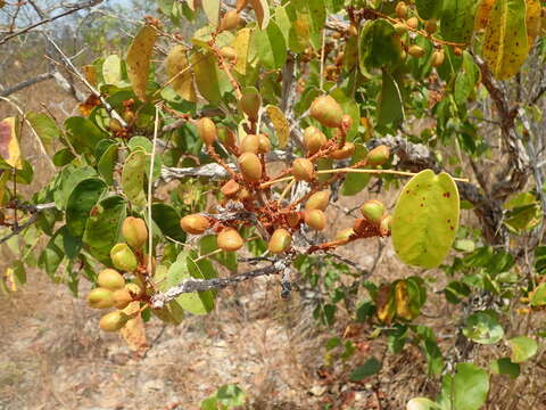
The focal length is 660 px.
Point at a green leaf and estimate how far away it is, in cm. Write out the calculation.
Position in the image: (425, 219)
Edge pixels: (416, 265), (435, 174)
Apparent span = √((435 - 416)² + (265 - 174)²) = 93 px
True span ≈ 5.2 cm
Depth = focal length × true span / apparent span = 660 × 5.2 / 93 = 36.9 cm
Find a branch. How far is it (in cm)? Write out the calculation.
Position in the image: (217, 283)
Edge pixels: (151, 300), (291, 261)
Apparent span = √((291 - 151)² + (300 - 261)²) = 145 px
True span ≈ 9.2 cm
Depth = focal length × true span / apparent span = 660 × 9.2 / 145 = 41.9 cm
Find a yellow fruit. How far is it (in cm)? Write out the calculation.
Position in the image: (134, 231)
Edge pixels: (130, 216), (139, 248)
Apparent span = √((139 - 130)² + (248 - 216)²) = 33 px
True span ≈ 2.2 cm
Depth = focal length × true span / apparent span = 660 × 2.2 / 33 = 44.0 cm
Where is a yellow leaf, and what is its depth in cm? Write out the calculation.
Position in the image: (140, 59)
Edge pixels: (137, 96), (146, 25)
Apparent span = √((146 - 137)² + (96 - 25)²) = 72 px
True span ≈ 5.4 cm
Depth = focal length × true span / apparent span = 660 × 5.4 / 72 = 49.5 cm
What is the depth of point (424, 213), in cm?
37.3
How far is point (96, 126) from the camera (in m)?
0.652
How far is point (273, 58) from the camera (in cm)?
52.6
